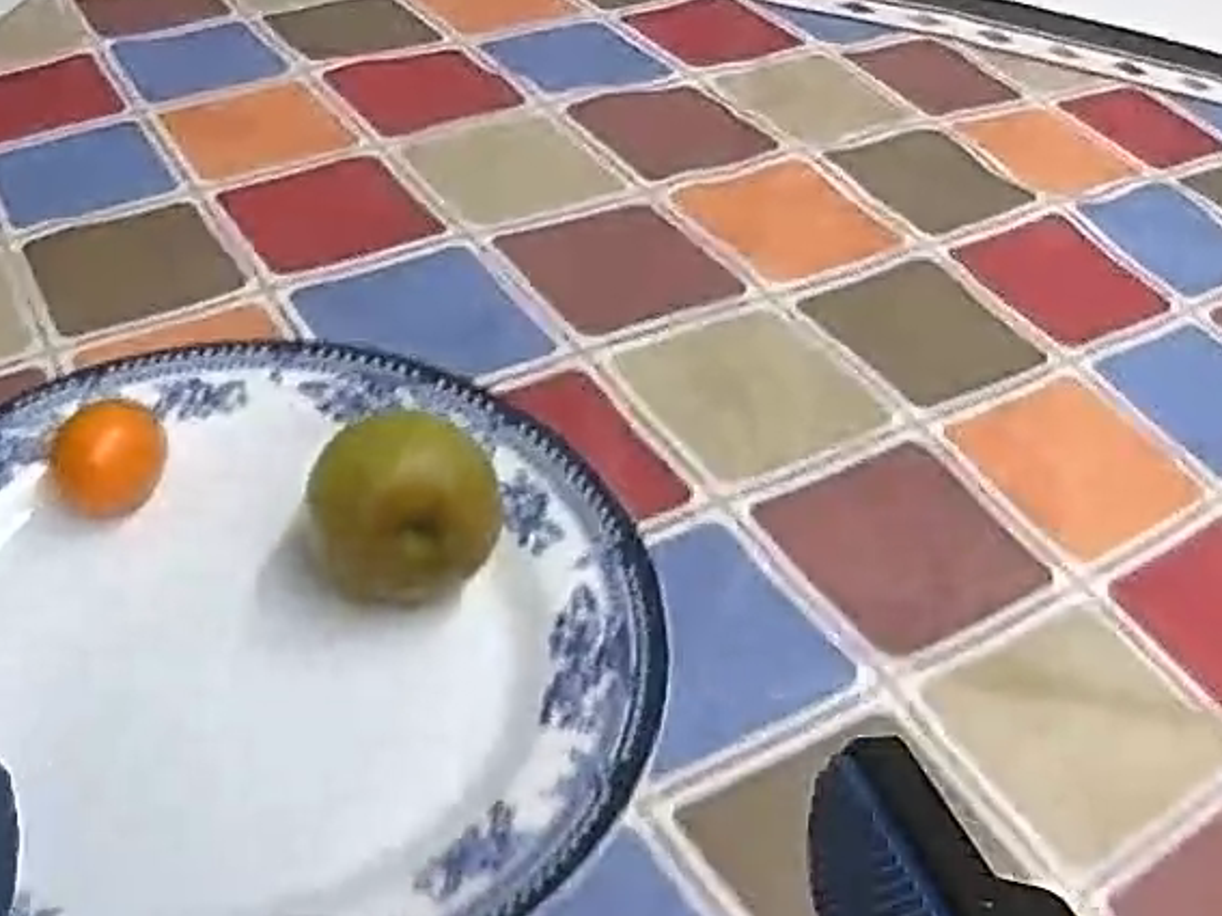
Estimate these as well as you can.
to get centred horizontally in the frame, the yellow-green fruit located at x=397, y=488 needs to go right.
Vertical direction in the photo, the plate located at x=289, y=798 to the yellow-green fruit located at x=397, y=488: up.
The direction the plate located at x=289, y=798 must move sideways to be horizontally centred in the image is right.
